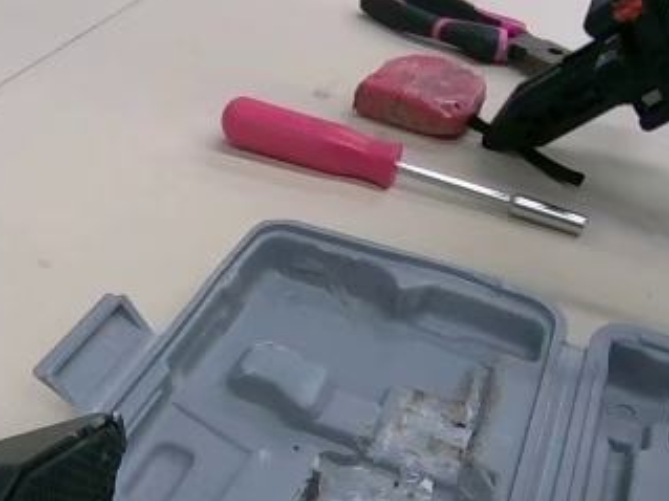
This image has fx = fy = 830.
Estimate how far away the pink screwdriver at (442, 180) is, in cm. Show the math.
Real size ≈ 17.3 cm
Edge pixels: (224, 116), (586, 223)
Apparent size = sqrt((586 - 224)^2 + (223 - 116)^2) = 377 px
Depth = focal length * real size / apparent size = 830 * 17.3 / 377 = 38.1 cm
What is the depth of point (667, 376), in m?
0.280
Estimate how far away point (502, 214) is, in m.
0.374
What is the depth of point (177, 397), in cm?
25.6
